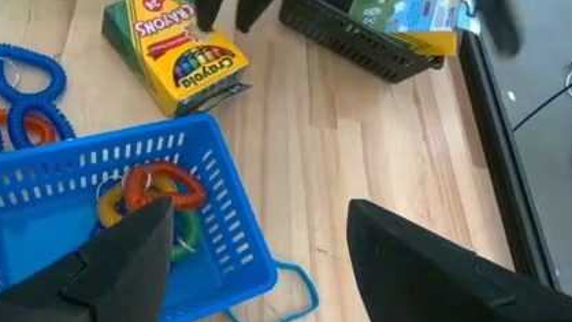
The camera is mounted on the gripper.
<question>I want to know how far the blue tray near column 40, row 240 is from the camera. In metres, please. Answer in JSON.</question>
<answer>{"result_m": 0.257}</answer>
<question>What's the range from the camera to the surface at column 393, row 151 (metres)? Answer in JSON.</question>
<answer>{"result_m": 0.404}</answer>
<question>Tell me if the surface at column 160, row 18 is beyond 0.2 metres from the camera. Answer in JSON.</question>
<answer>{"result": true}</answer>
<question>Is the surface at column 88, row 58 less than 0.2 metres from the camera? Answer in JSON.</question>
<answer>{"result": false}</answer>
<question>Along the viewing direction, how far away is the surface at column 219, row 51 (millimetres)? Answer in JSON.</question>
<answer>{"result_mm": 329}</answer>
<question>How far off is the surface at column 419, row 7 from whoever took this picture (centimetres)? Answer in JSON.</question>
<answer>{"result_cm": 39.2}</answer>
